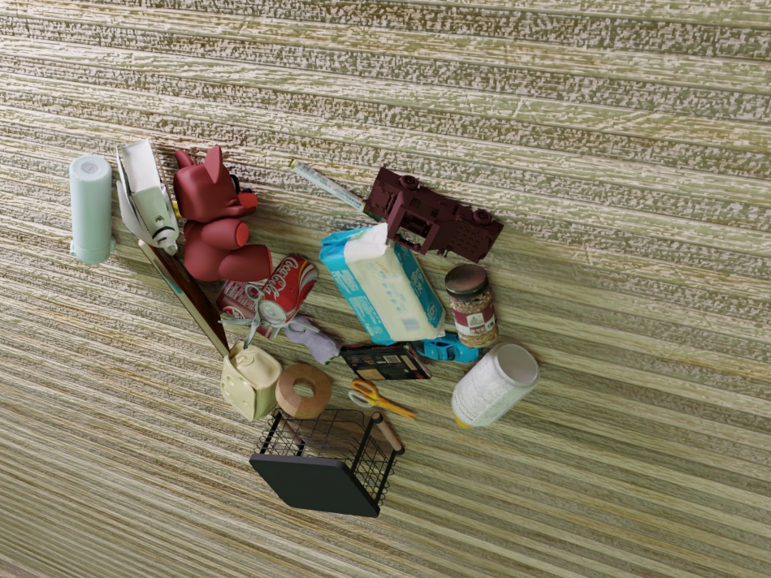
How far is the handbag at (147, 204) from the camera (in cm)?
110.1
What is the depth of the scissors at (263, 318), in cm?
109.4
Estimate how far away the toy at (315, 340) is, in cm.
123.3
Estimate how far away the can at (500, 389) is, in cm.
107.9
